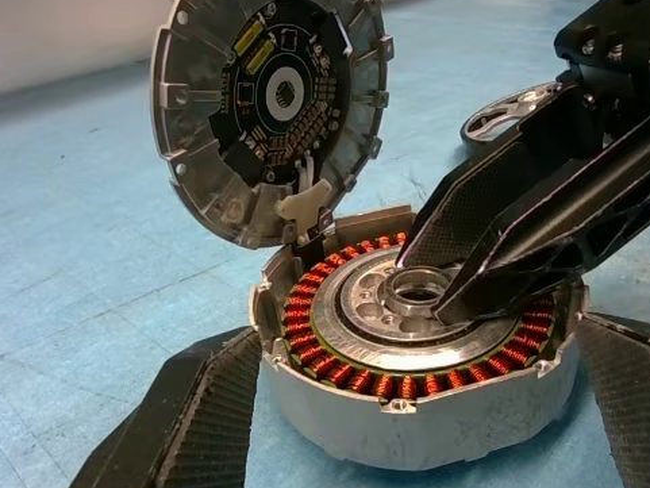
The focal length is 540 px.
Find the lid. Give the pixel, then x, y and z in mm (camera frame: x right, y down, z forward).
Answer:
(273, 87), at (-13, -40, 141)

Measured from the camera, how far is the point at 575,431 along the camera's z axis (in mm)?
129

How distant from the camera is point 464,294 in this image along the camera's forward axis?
0.125 meters

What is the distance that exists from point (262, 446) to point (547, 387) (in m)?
0.073

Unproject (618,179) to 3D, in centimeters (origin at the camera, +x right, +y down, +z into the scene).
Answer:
(6.6, -1.5, 11.6)

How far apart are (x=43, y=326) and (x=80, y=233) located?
0.227ft

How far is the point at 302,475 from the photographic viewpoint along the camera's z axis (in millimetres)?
130

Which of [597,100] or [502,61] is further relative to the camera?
[502,61]

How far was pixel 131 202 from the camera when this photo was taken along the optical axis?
27.9 cm

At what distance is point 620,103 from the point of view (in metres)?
0.134

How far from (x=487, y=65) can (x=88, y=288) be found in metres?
0.337

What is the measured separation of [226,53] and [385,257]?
0.229 ft

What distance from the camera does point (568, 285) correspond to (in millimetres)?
131

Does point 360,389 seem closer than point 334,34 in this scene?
Yes

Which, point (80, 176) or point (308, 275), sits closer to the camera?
point (308, 275)

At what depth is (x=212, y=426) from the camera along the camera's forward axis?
0.077 m

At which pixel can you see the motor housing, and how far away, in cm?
[408,384], 11.6 cm

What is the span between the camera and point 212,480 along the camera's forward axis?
0.075 m

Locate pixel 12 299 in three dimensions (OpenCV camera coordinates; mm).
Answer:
(-123, 22, 218)
